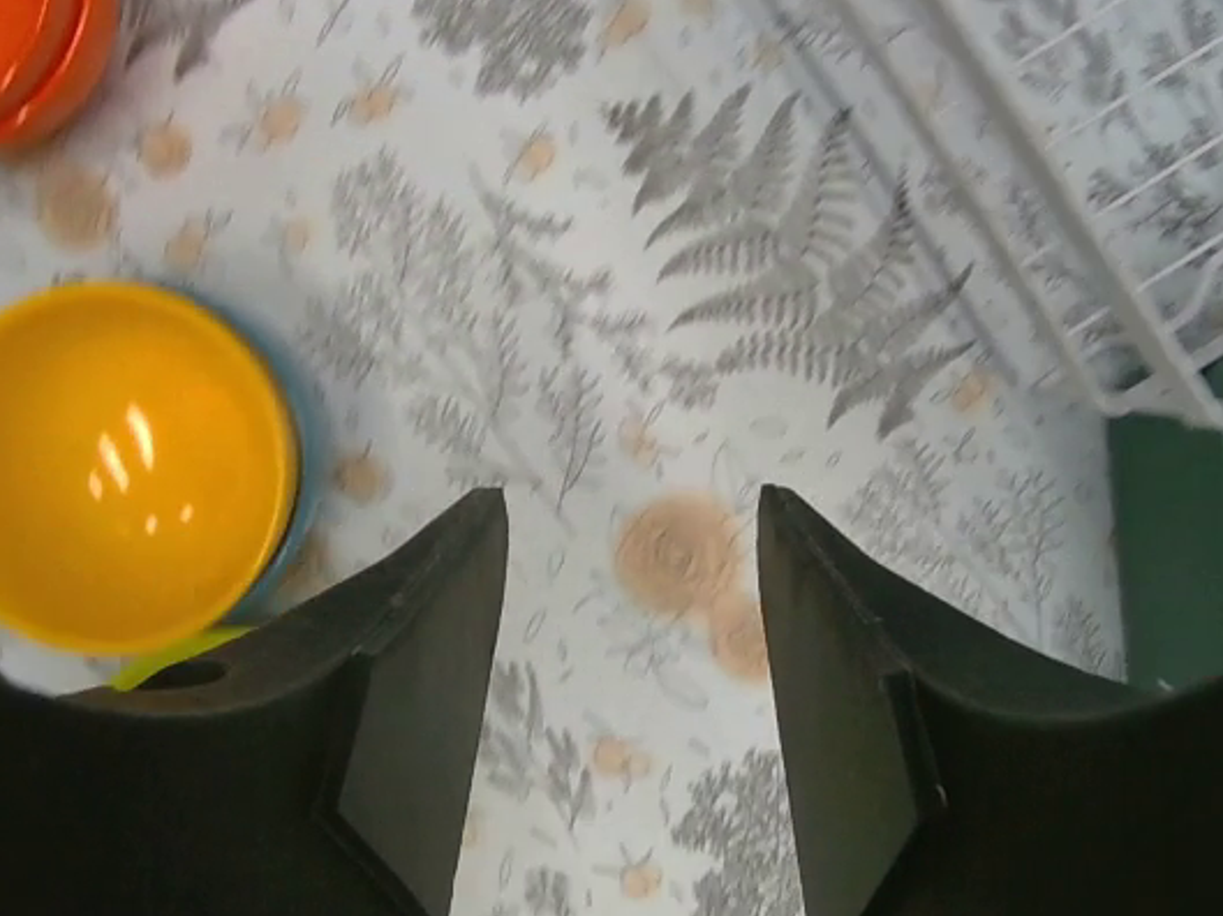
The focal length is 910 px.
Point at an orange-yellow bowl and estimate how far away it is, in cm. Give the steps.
Position in the image: (102, 461)
Opposite edges: (23, 634), (190, 301)
Size in pixels = sqrt((190 - 23)**2 + (634 - 301)**2) = 373 px
Physical size ~ 11.3 cm
Depth = focal length * physical size / size in pixels = 910 * 11.3 / 373 = 27.6 cm
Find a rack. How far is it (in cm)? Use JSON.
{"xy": [1009, 172], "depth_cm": 32.8}
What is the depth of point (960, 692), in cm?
6.9
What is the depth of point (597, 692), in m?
0.331
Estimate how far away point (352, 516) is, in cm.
33.1
